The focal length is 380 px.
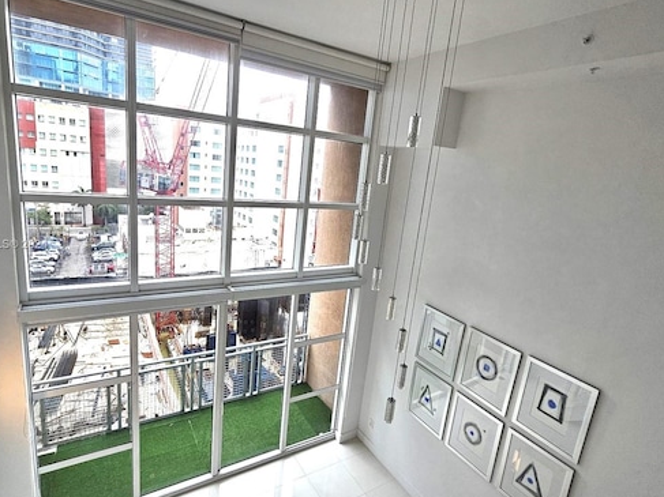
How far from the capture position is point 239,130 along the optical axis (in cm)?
374

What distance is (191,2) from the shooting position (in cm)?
306

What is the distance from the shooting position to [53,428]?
3.47 metres

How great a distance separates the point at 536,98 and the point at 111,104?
357cm

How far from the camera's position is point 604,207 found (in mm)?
2887

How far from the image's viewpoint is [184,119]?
135 inches

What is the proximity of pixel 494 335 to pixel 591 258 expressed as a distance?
1093mm

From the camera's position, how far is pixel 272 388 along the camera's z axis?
5.33 m

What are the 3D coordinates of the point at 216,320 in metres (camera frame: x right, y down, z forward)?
(-1.28, 0.79, 4.06)

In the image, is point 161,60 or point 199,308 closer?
point 161,60

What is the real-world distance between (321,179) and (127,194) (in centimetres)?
215

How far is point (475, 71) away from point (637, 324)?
2.35 metres

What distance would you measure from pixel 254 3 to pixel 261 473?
5.05 metres

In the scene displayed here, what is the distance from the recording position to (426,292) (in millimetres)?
4306

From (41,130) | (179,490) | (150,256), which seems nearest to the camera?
(41,130)

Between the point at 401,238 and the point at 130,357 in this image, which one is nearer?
the point at 130,357

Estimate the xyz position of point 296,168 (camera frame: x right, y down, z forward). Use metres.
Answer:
(-0.42, -0.92, 4.27)

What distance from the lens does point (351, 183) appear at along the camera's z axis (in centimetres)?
482

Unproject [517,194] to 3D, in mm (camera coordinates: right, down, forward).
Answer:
(1625, -485, 3438)

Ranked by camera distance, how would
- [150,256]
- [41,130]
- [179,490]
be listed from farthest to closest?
[179,490], [150,256], [41,130]

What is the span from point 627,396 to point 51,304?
176 inches

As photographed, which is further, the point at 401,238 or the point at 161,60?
the point at 401,238

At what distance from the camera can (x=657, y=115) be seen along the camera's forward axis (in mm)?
2599
